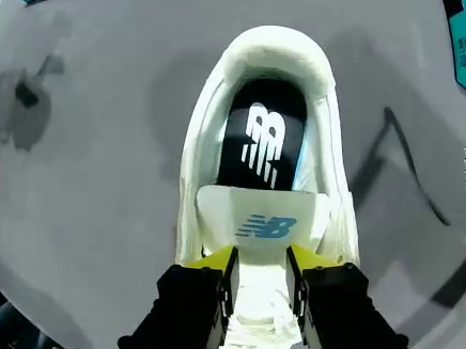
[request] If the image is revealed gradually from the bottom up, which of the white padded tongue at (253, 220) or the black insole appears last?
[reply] the black insole
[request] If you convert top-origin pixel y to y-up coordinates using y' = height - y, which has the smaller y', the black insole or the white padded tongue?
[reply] the white padded tongue
